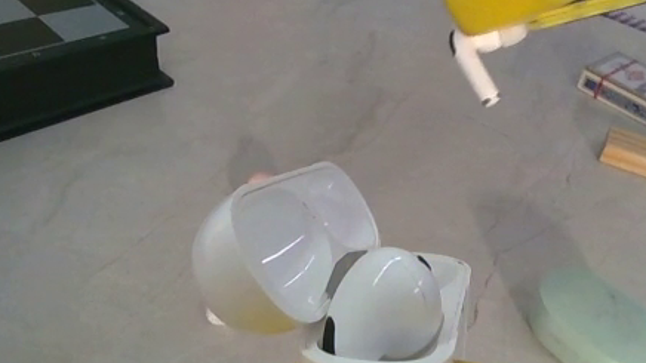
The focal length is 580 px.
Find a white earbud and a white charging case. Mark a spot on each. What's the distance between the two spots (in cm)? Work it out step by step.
White earbud: at (385, 310), depth ≈ 7.6 cm
White charging case: at (270, 246), depth ≈ 7.6 cm
Difference across the image ≈ 1.7 cm
Depth difference = 7.6 - 7.6 = 0.0 cm
Straight-line distance = √(difference across the image² + depth difference²) = √(1.7² + 0.0²) = 1.7 cm
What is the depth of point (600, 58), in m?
0.531
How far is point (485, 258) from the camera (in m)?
0.312
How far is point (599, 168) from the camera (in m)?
0.393
